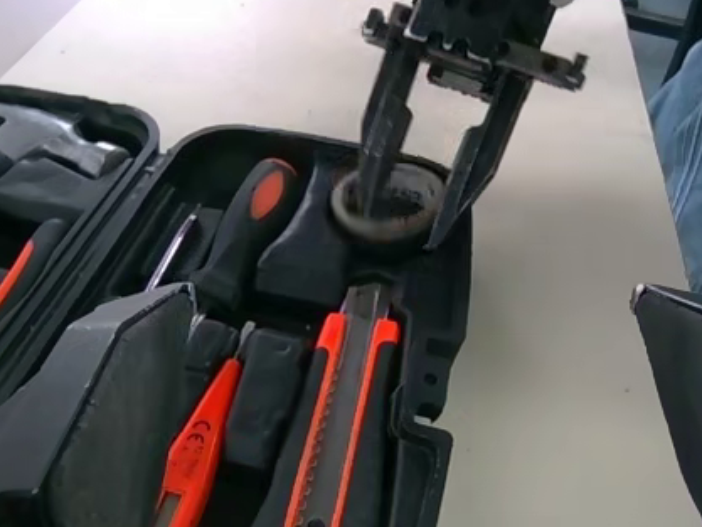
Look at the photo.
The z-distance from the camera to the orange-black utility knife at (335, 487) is 20.0 cm.
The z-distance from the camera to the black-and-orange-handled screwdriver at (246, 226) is 27.3 cm.
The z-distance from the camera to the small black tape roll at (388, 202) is 28.4 cm.
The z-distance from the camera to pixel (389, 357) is 23.5 cm.
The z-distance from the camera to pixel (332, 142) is 31.4 cm.
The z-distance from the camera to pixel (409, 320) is 24.5 cm.
